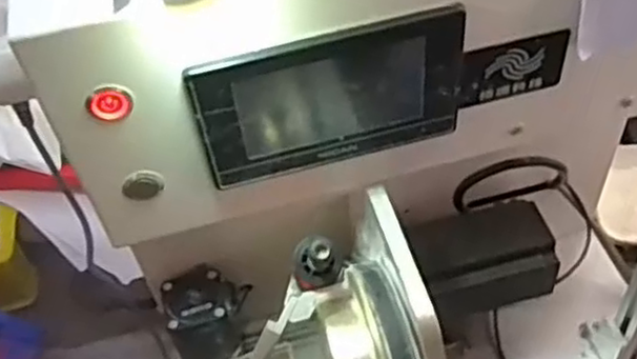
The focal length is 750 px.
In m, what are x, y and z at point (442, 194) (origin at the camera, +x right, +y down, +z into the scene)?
(0.089, 0.011, 0.545)

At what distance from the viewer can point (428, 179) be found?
1.771 feet

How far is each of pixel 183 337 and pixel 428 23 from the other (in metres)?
0.266

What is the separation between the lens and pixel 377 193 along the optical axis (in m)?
0.421

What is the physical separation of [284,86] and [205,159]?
10.9 cm

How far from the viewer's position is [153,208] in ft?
1.379

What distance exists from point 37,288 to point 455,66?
0.440 metres

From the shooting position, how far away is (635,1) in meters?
0.387

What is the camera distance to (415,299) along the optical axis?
14.74 inches

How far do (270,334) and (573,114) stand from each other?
0.227m

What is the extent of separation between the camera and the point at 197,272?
51.8 cm

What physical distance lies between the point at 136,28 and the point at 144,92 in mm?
37

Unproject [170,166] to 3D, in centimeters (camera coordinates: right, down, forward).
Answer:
(-7.8, -0.6, 39.7)

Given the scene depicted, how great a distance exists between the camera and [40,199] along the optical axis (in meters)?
0.649

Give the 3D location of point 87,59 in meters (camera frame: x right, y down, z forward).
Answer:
(-0.103, -0.053, 0.338)

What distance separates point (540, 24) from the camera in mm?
388

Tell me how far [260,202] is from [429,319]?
126mm

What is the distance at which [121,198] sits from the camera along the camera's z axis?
40.6 centimetres
